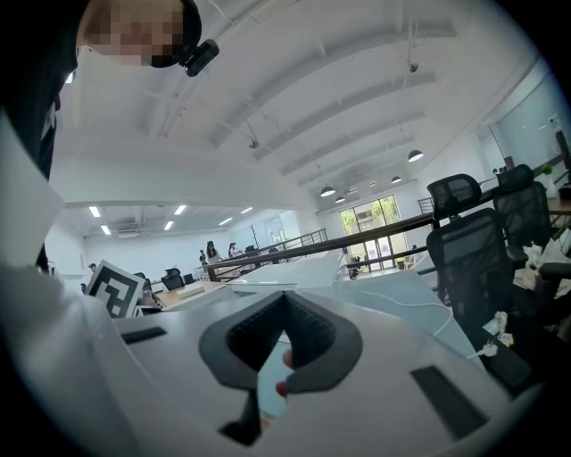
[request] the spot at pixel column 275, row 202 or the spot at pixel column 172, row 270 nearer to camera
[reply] spot at pixel column 172, row 270
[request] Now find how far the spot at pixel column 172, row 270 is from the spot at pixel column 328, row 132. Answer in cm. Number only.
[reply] 492
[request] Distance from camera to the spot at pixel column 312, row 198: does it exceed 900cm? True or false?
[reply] false
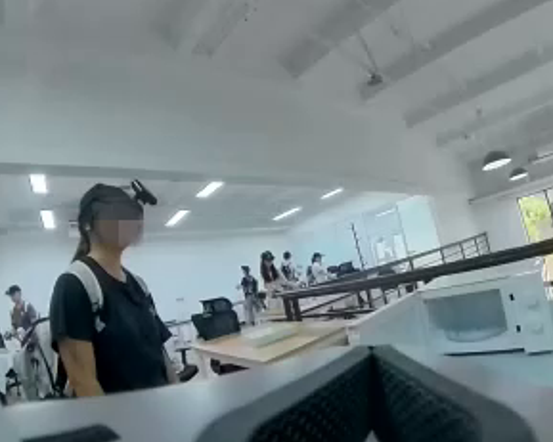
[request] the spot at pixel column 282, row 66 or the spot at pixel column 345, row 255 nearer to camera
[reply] spot at pixel column 282, row 66
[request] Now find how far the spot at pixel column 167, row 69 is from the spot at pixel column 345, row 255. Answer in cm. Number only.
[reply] 406
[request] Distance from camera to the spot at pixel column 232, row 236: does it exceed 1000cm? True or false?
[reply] false
